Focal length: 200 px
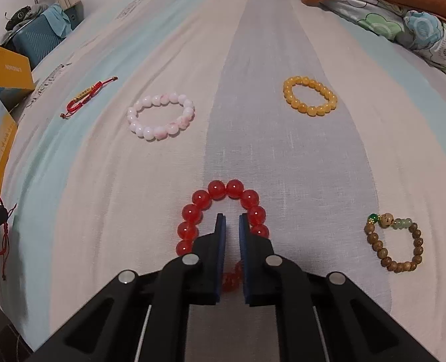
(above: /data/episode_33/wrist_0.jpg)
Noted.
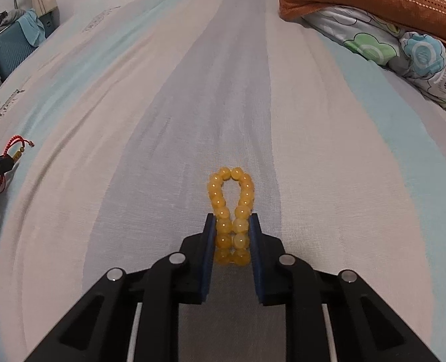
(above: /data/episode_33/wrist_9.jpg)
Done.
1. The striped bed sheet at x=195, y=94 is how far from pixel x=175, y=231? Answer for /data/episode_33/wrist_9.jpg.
16.7 cm
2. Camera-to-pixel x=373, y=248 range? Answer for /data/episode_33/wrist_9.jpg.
12.7 cm
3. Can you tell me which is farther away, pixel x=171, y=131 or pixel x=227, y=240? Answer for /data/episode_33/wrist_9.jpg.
pixel x=171, y=131
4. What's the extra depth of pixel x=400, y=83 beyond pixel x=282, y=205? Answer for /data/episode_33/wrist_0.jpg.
7.3 cm
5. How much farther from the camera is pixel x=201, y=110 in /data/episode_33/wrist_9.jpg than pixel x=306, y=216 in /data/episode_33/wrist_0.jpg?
7.2 cm
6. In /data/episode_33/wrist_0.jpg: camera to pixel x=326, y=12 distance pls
42.7 cm
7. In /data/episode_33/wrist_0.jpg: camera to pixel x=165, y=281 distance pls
6.5 cm
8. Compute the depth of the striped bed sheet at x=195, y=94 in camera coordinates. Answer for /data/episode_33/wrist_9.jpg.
23.1 cm
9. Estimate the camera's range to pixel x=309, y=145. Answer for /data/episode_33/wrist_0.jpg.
17.0 cm
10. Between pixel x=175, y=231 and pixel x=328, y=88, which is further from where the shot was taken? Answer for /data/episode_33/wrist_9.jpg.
pixel x=328, y=88
